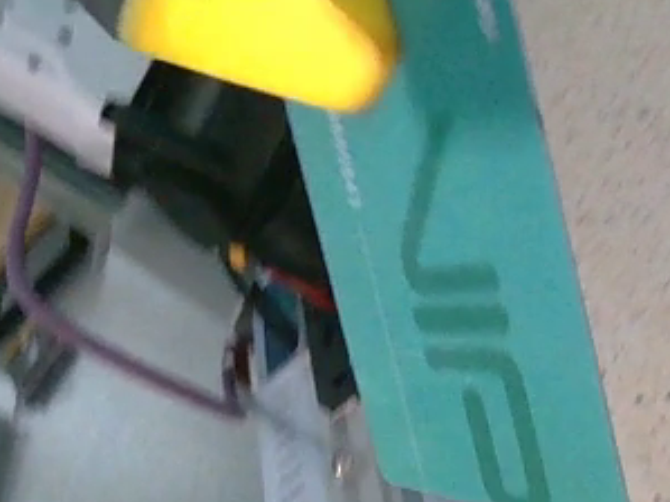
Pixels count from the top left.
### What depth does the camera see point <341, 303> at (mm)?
143

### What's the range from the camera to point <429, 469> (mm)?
134

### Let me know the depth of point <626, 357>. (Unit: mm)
322

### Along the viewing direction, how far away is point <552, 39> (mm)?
464

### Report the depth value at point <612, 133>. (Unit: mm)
390

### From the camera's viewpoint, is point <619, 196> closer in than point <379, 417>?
no

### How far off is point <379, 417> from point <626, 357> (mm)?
207

